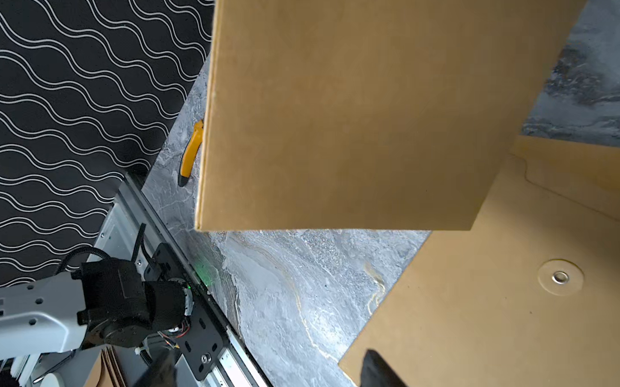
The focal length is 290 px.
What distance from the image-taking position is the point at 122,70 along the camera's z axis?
1.518 ft

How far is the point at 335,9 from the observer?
112 millimetres

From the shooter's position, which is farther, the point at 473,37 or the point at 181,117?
the point at 181,117

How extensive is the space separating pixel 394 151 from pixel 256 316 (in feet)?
0.912

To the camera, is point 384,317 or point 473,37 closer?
point 473,37

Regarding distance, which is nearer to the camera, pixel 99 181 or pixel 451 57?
pixel 451 57

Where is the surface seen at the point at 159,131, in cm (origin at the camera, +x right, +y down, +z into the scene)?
(-31.4, -12.0, 56.0)

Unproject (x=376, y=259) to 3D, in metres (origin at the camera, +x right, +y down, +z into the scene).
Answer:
(0.063, 0.062, 0.297)

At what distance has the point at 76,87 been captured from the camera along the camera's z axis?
1.387 feet

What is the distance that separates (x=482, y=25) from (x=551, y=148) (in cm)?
16.1

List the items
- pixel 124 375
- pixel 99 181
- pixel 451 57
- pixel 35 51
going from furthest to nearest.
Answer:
pixel 99 181 > pixel 124 375 > pixel 35 51 > pixel 451 57

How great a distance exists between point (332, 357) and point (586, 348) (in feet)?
0.622

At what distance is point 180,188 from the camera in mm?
461

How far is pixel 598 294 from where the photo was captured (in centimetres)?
22.5

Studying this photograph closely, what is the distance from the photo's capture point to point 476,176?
172mm

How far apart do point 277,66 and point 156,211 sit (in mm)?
462

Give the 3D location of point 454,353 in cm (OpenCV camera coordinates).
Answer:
(11.6, 12.4, 25.3)

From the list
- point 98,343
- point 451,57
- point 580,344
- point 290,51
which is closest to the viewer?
point 290,51

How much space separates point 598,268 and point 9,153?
27.50 inches

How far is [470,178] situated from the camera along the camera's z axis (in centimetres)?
17.1

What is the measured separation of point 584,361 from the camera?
22.1 centimetres

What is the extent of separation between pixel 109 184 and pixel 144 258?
0.185 metres

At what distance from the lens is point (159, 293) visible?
346 mm
